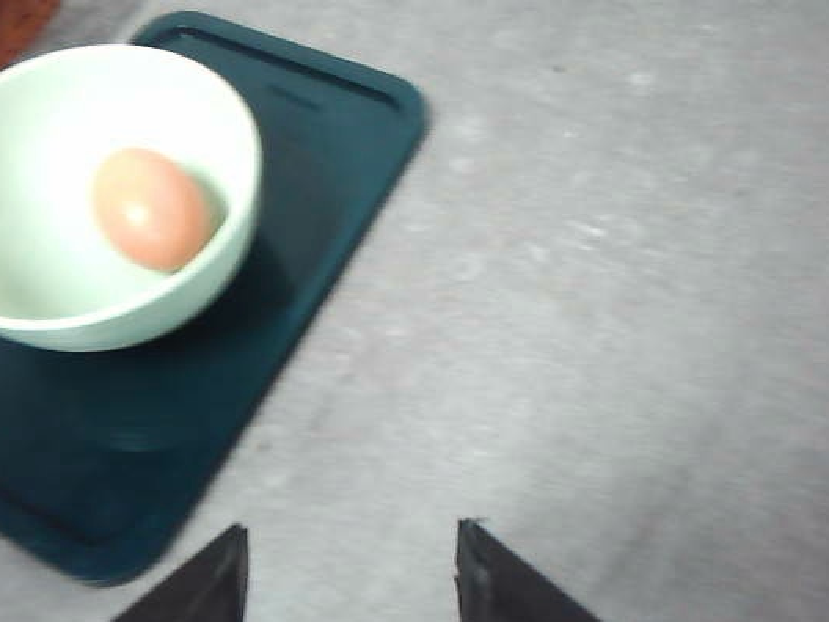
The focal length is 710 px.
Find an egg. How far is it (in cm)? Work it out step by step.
Position in the image: (153, 212)
Edge pixels: (116, 246), (182, 170)
Size in pixels = √((182 - 116)² + (246 - 170)²) = 101 px
Real size ≈ 4.0 cm
Depth = focal length × real size / size in pixels = 710 × 4.0 / 101 = 28.1 cm
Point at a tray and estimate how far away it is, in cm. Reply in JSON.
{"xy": [82, 454], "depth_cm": 27.7}
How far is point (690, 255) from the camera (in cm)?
30.5
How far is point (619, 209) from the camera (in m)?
0.317
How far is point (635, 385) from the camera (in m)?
0.280
